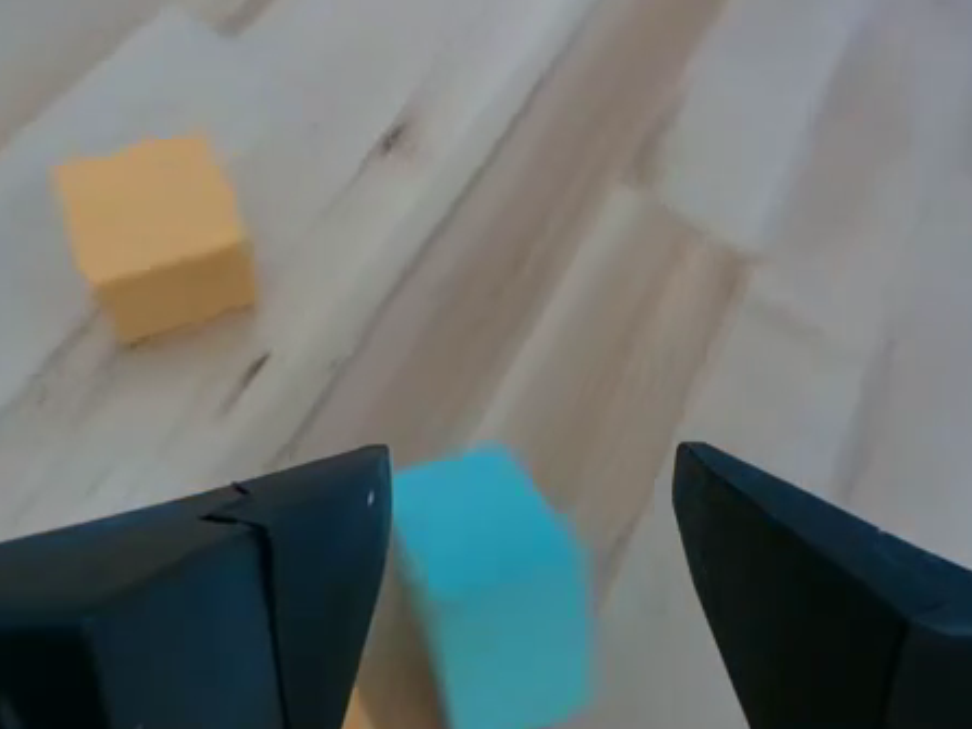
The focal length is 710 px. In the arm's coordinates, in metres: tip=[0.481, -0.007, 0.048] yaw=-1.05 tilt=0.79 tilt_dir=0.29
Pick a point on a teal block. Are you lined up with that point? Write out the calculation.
Teal block: at (492, 588)
Going straight down, the gripper lands at: (488, 517)
Offset right in the image ≈ 0.000 m
Offset up in the image ≈ -0.014 m
Image right, in the arm's axes = (cos(yaw), sin(yaw)) = (cos(-1.05), sin(-1.05)) = (0.498, -0.867)
Image up, in the arm's axes = (-sin(yaw), cos(yaw)) = (0.867, 0.498)
Move = offset right × image right + offset up × image up = 0.000 × (0.498, -0.867) + (-0.014) × (0.867, 0.498) = (-0.012, -0.007) m
Goal = tip + move = (0.481, -0.007) + (-0.012, -0.007) = (0.469, -0.014) m
Length of the move = √((-0.012)² + (-0.007)²) = 0.014 m
Lined up (within 0.02 m)? 0.014 < 0.02, so yes
